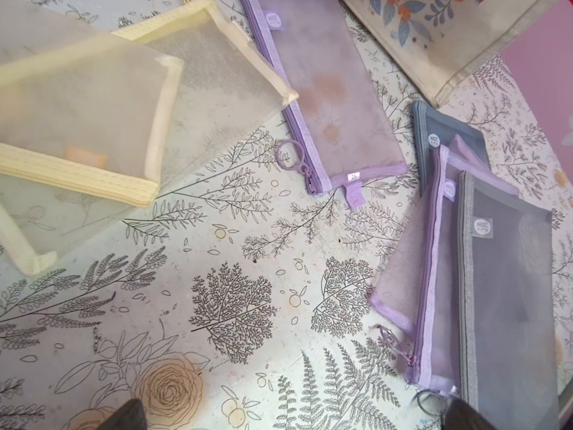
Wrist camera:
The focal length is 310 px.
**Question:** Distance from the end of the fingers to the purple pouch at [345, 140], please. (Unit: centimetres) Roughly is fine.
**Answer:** From the fingertips, the distance to the purple pouch at [345, 140] comes to 24 cm.

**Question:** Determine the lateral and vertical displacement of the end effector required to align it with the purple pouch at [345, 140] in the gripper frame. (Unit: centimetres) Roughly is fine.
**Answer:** The in-plane displacement from the gripper axis to the purple pouch at [345, 140] amounts to 4 cm to the right and 3 cm up.

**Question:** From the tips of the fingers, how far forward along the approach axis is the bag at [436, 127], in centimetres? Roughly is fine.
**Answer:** The fingertips would come level with the bag at [436, 127] after a forward move of 30 cm.

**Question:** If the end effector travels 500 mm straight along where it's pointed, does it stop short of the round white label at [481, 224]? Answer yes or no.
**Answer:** no

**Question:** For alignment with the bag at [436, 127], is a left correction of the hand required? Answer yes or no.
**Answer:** no

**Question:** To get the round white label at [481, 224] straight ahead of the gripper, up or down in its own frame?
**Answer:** To aim directly at the round white label at [481, 224], the end effector must shift, in its own frame, down.

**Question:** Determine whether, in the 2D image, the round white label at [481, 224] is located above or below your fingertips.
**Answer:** The round white label at [481, 224] appears above the fingertips in the 2D image.

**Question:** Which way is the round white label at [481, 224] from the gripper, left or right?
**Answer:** Horizontally, the round white label at [481, 224] is offset from the gripper to the right.

